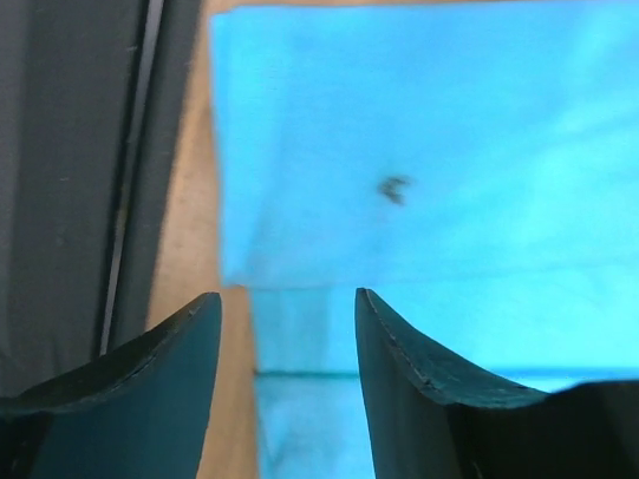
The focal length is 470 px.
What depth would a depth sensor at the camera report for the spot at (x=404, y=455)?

~7.8 centimetres

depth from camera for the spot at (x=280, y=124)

~17.8 centimetres

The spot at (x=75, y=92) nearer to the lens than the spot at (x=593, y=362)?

yes

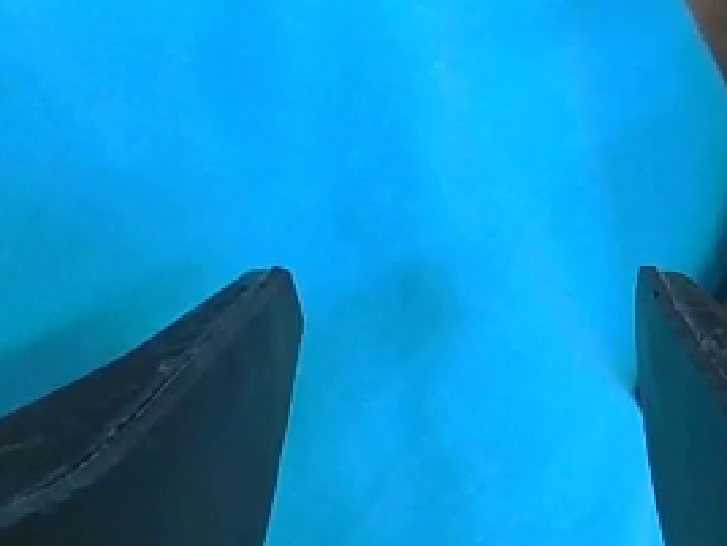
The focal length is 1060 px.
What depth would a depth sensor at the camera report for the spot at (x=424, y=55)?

~22.2 centimetres

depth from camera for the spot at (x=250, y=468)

~12.9 centimetres

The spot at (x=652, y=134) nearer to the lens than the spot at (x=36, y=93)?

no

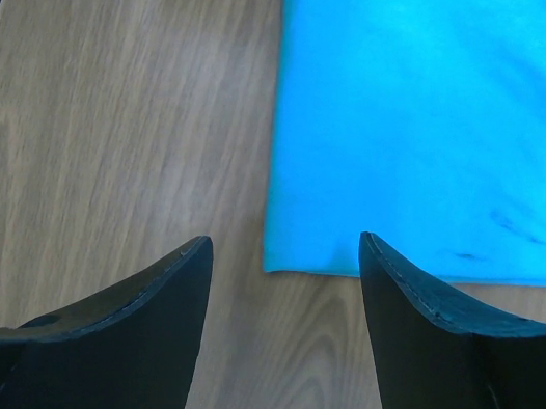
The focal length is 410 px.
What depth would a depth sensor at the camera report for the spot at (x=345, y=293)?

~18.8 centimetres

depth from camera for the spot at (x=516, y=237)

~17.5 centimetres

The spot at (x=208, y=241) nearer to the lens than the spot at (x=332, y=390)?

yes

